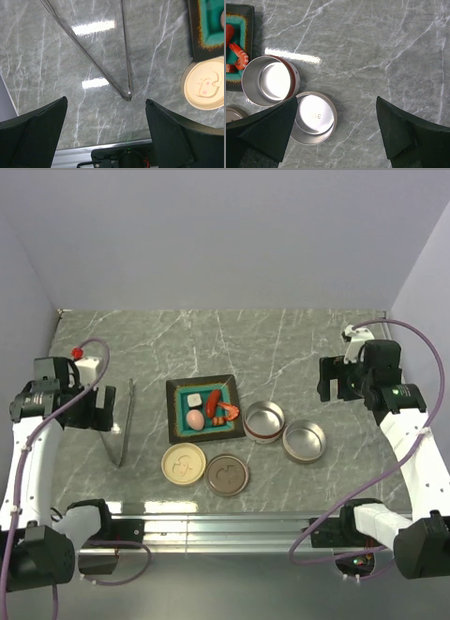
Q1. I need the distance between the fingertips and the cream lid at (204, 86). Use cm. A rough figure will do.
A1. About 26 centimetres.

